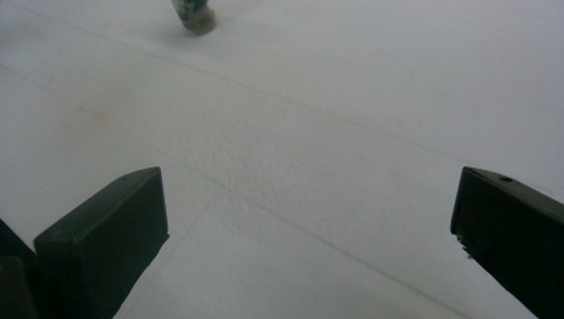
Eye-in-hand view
<question>What is the distance between the camera and the point at (454, 182)?
[A] 26.7cm [B] 18.9cm</question>
<answer>[B]</answer>
<question>Is the point at (406, 281) farther from the camera than the point at (415, 194), or is it the other way around?
[A] the point at (415, 194) [B] the point at (406, 281)</question>
<answer>[A]</answer>
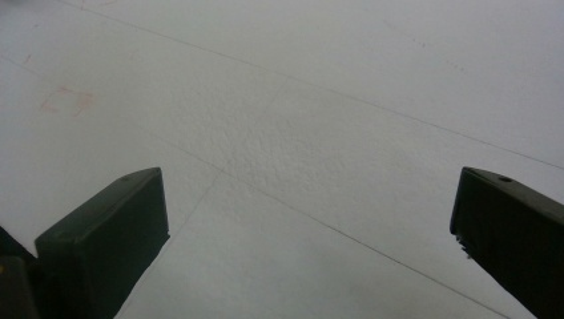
<question>What is the distance between the camera and the point at (302, 144)?
[A] 9.3cm [B] 20.1cm</question>
<answer>[B]</answer>
<question>Is the point at (245, 184) farther from the camera than the point at (212, 96), or is it the other way around?
[A] the point at (212, 96) [B] the point at (245, 184)</question>
<answer>[A]</answer>
